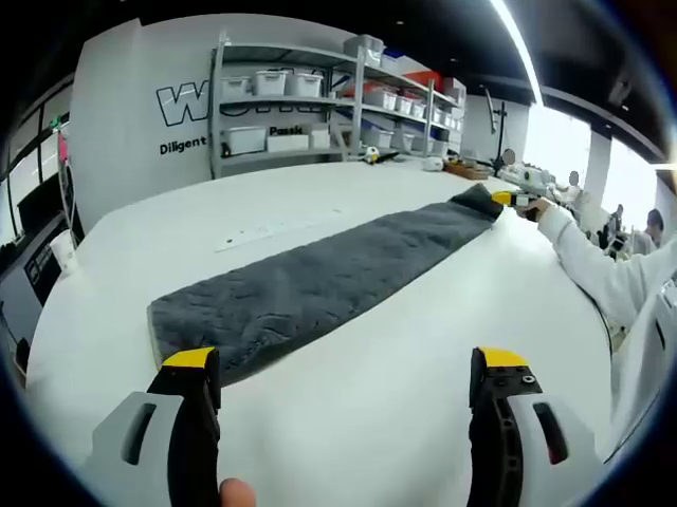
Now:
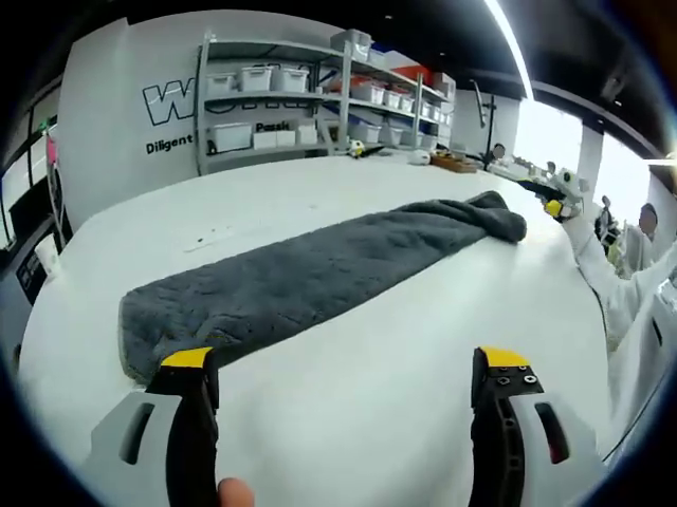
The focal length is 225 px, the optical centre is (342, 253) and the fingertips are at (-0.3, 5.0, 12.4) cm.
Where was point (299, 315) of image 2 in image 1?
[338, 310]
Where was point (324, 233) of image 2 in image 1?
[348, 236]
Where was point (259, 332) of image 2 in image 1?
[304, 328]
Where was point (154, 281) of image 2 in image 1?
[182, 289]
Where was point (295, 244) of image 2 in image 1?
[318, 247]
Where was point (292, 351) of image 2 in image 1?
[324, 348]
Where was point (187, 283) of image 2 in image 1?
[219, 288]
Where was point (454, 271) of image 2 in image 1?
[462, 271]
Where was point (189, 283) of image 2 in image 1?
[221, 288]
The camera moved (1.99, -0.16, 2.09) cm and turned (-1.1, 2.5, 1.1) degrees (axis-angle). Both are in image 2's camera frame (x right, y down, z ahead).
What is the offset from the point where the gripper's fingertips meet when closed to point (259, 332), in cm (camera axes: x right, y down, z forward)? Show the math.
In image 1: (304, 328)
Lens distortion: too large to triangulate
Depth by eye ~ 16.4 cm
Right of the camera ~ -6.6 cm
Down from the camera ~ 6.3 cm
From the fingertips = (right, down, depth) - fingertips = (-6.6, 6.3, 16.4) - (-0.3, 5.0, 12.4) = (-6.3, 1.3, 4.0) cm
Would the fingertips close on that exact spot? no
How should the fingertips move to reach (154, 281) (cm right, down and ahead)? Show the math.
In image 1: (182, 289)
Lens distortion: too large to triangulate
Depth by eye ~ 18.3 cm
Right of the camera ~ -20.9 cm
Down from the camera ~ 3.2 cm
From the fingertips = (right, down, depth) - fingertips = (-20.9, 3.2, 18.3) - (-0.3, 5.0, 12.4) = (-20.6, -1.8, 5.9) cm
Would the fingertips close on that exact spot? no
